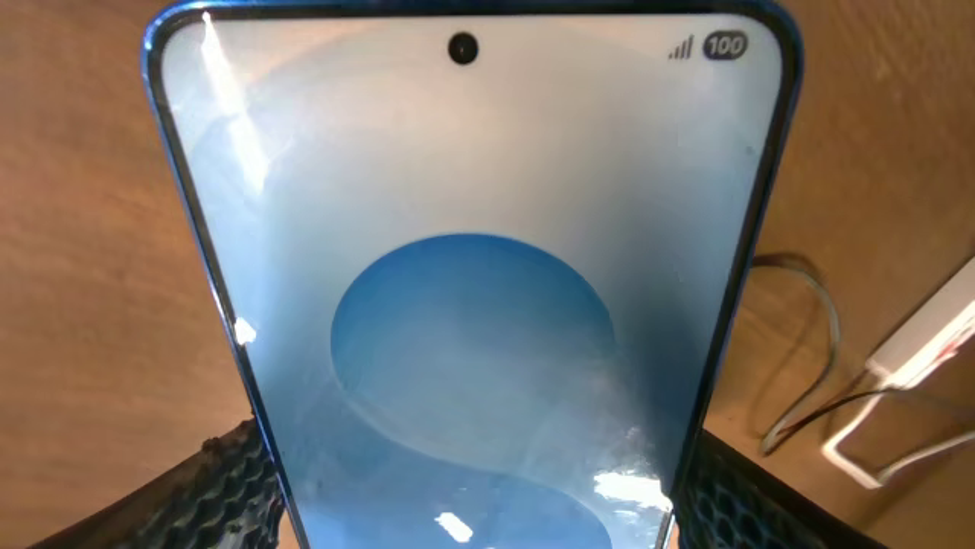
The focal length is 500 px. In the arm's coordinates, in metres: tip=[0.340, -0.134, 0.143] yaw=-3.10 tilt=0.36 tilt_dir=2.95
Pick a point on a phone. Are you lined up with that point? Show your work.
Phone: at (476, 174)
Going straight down, the gripper lands at: (483, 450)
Gap right in the image ≈ -0.003 m
Gap up in the image ≈ 0.056 m
Image right, in the arm's axes = (cos(yaw), sin(yaw)) = (cos(-3.10), sin(-3.10)) = (-0.999, -0.042)
Image up, in the arm's axes = (-sin(yaw), cos(yaw)) = (0.042, -0.999)
Move = gap right * image right + gap up * image up = -0.003 * (-0.999, -0.042) + 0.056 * (0.042, -0.999) = (0.005, -0.056) m
Goal = tip + move = (0.340, -0.134) + (0.005, -0.056) = (0.345, -0.190) m
Length of the move = sqrt(0.005^2 + (-0.056)^2) = 0.056 m
Lined up (within 0.02 m)? 0.056 >= 0.02, so no
